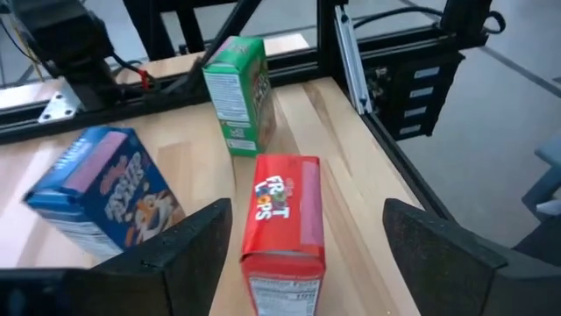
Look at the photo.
For the shortest reach from an image edge to the blue cereal box at (102,196), should the arm enter from the right or left edge?
Answer:
left
If you stood behind the camera looking the way it points, which hand would be on the side of the blue cereal box at (102,196): left or right?
Answer:
left
